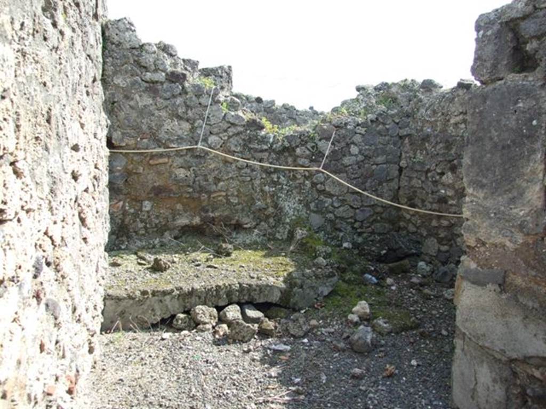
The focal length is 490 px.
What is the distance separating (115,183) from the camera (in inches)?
187

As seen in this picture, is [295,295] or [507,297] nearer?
[507,297]

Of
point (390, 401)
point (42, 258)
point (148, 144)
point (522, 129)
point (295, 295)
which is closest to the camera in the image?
point (42, 258)

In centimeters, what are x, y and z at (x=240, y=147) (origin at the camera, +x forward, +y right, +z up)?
(499, -33, 58)

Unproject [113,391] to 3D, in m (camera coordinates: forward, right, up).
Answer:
(2.73, -0.88, -1.04)

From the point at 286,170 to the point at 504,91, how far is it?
291cm

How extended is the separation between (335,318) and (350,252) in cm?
131

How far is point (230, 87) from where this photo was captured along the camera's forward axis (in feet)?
17.7

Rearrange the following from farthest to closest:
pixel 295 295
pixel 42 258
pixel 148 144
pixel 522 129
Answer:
pixel 148 144, pixel 295 295, pixel 522 129, pixel 42 258

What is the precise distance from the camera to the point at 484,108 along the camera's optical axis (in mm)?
2424

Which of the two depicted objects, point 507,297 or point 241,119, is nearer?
point 507,297

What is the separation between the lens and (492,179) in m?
2.38

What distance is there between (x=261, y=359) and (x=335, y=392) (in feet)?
1.86

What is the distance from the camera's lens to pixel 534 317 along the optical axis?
7.39ft

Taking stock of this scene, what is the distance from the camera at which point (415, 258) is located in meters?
4.89

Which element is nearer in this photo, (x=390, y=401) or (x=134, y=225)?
(x=390, y=401)

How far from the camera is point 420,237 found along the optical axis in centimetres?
493

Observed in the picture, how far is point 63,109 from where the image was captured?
2.14 m

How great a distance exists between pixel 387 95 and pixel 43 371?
4.40m

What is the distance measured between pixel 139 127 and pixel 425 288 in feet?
10.1

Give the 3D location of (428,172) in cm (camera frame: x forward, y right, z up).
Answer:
(482, 152, 32)

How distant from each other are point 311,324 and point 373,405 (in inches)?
38.5

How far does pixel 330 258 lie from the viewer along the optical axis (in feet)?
15.2
